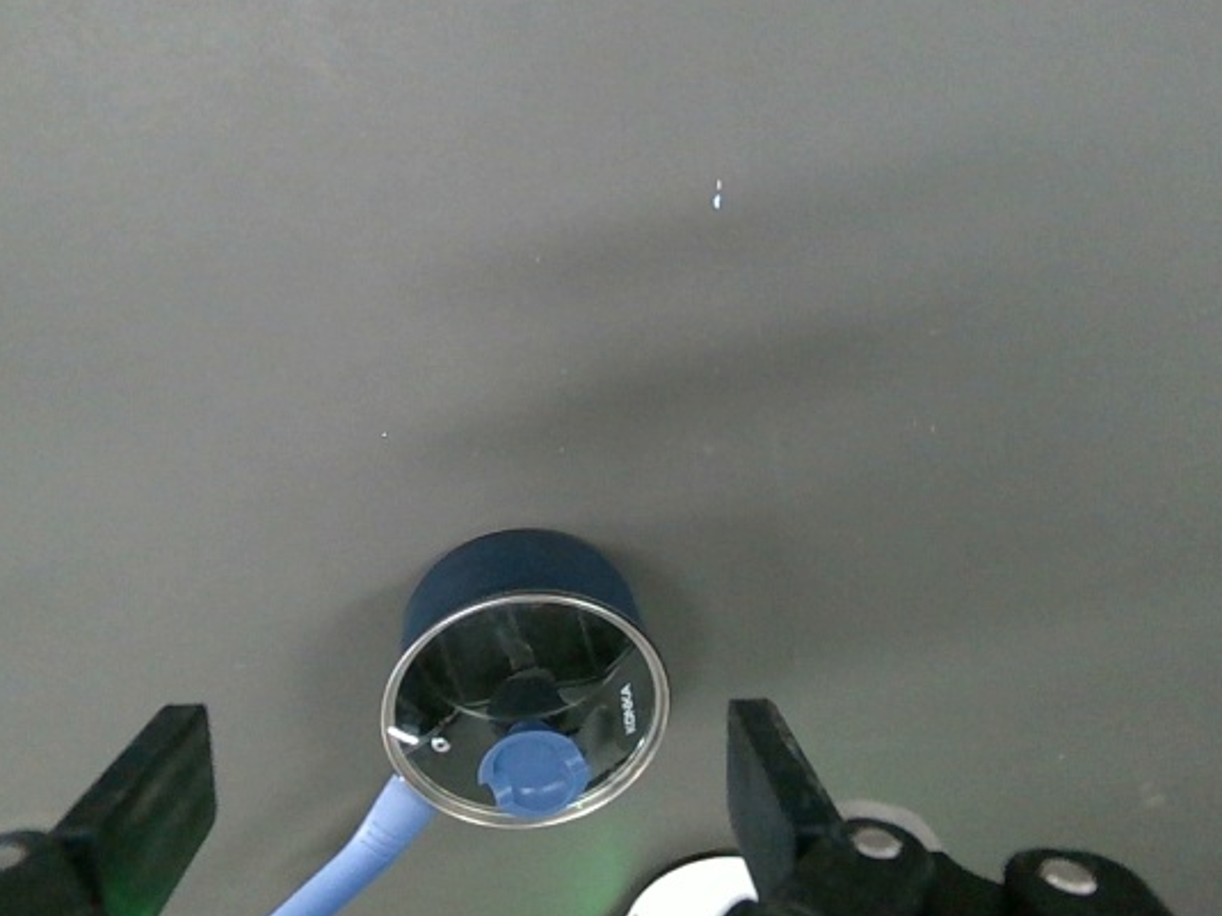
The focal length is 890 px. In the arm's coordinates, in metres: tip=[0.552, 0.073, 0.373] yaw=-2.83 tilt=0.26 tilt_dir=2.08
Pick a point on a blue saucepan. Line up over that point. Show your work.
Blue saucepan: at (524, 677)
Where the gripper would land: (475, 312)
Offset right in the image ≈ 0.022 m
Offset up in the image ≈ -0.215 m
Image right, in the arm's axes = (cos(yaw), sin(yaw)) = (cos(-2.83), sin(-2.83)) = (-0.952, -0.307)
Image up, in the arm's axes = (-sin(yaw), cos(yaw)) = (0.307, -0.952)
Move = offset right · image right + offset up · image up = 0.022 · (-0.952, -0.307) + (-0.215) · (0.307, -0.952) = (-0.087, 0.198) m
Goal = tip + move = (0.552, 0.073) + (-0.087, 0.198) = (0.465, 0.271) m
Distance to move = √((-0.087)² + 0.198²) = 0.216 m
Lined up before moving (within 0.02 m)? 0.216 ≥ 0.02, so no
